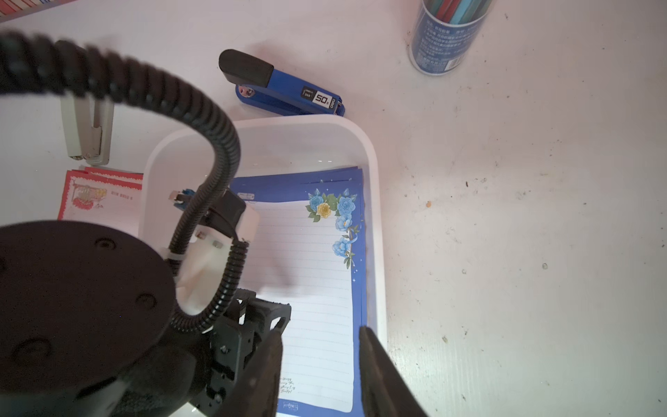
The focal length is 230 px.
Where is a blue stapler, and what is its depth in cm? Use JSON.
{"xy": [288, 95], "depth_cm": 27.3}
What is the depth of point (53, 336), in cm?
6.9
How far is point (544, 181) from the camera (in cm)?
25.3
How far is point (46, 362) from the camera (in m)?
0.065
